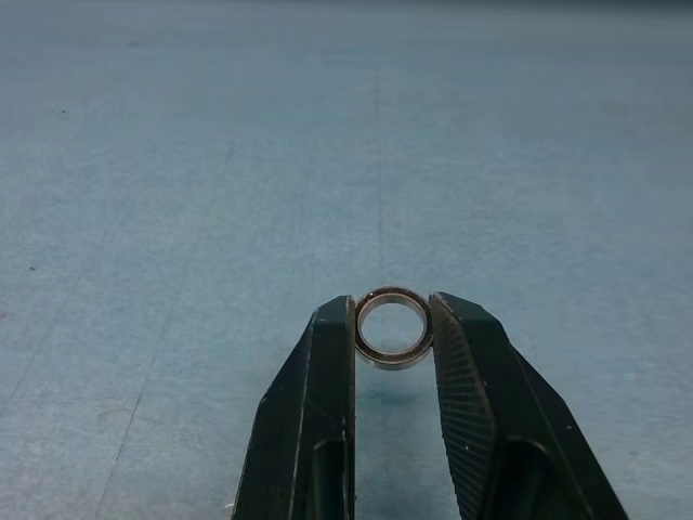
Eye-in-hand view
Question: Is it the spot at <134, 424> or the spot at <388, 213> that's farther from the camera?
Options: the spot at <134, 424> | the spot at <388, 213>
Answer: the spot at <388, 213>

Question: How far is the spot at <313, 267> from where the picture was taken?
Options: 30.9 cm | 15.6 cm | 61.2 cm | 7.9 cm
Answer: 15.6 cm

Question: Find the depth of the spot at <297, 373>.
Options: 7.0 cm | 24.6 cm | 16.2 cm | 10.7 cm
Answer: 7.0 cm

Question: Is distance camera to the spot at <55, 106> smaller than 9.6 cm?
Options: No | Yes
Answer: No

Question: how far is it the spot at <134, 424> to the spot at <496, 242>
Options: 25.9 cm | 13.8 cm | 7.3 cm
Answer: 13.8 cm

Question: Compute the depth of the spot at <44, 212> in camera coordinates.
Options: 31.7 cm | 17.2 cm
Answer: 17.2 cm

